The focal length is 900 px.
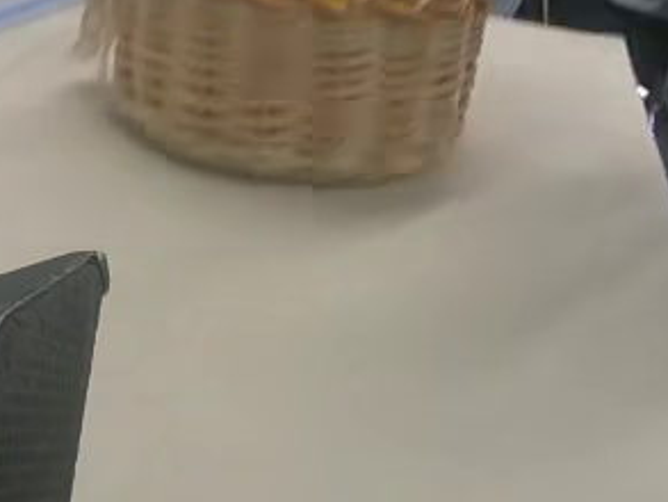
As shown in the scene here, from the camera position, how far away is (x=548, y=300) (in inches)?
15.79

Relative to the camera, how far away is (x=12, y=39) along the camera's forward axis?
1.977 feet

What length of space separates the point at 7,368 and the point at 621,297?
378 millimetres

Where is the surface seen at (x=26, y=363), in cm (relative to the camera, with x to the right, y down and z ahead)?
(-2.7, 1.0, 7.7)

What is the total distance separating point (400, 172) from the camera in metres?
0.465

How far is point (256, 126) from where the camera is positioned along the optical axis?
17.01 inches

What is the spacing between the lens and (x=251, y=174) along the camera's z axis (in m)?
0.452

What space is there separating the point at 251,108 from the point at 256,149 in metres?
0.022

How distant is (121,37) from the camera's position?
17.96 inches

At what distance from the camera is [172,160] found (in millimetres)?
460

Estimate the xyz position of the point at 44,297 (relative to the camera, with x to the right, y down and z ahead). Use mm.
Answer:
(-27, 4, 83)

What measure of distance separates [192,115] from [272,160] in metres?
0.045

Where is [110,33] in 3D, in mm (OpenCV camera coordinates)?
(-127, -123, 500)

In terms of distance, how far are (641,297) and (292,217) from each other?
16.6 cm

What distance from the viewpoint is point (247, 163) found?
0.445 metres

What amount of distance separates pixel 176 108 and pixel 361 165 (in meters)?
0.096

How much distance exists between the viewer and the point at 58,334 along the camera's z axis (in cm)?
8.5

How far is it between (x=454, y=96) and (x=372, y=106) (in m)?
0.058
